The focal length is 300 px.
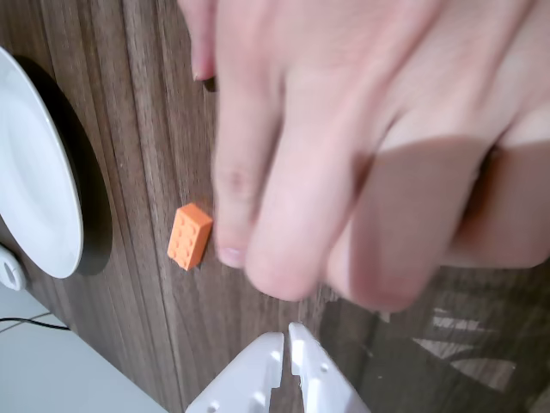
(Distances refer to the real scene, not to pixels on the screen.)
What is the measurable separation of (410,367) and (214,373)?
0.14 m

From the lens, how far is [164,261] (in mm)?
199

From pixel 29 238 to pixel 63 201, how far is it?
8.6cm

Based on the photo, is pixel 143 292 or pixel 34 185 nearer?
pixel 143 292

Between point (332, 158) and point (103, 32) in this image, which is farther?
point (103, 32)

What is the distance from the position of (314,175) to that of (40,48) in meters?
0.24

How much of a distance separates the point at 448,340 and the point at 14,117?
1.076 ft

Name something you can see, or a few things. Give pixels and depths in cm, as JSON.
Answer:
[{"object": "lego block", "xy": [190, 237], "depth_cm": 15.7}, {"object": "plate", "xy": [34, 181], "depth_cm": 27.0}]

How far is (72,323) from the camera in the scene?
0.38 meters

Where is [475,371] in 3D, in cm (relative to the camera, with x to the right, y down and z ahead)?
(7.9, 5.1, 10.4)

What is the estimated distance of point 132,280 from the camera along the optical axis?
23.5 cm

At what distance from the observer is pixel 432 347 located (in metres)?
0.11

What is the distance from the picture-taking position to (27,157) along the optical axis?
0.862 ft

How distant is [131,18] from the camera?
0.14m

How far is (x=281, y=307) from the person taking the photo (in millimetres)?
149

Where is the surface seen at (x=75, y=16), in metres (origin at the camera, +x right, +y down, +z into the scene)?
(-0.100, -0.119, 0.168)

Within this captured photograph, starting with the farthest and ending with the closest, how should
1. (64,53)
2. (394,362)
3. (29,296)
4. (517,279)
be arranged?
(29,296) > (64,53) > (394,362) > (517,279)

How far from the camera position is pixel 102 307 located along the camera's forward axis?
0.29 meters
